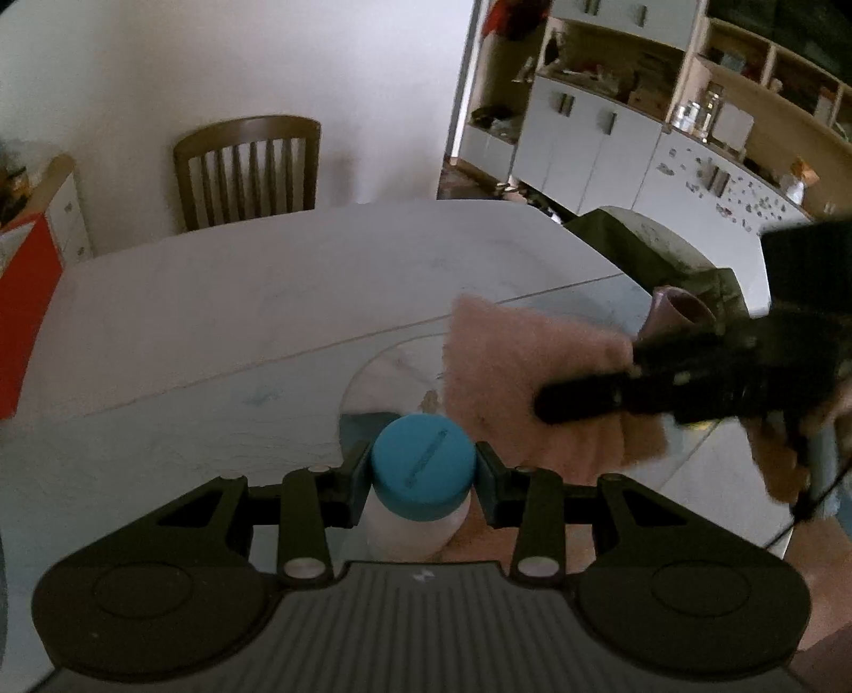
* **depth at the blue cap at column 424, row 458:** 13.3 cm
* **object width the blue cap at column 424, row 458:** 3.4 cm
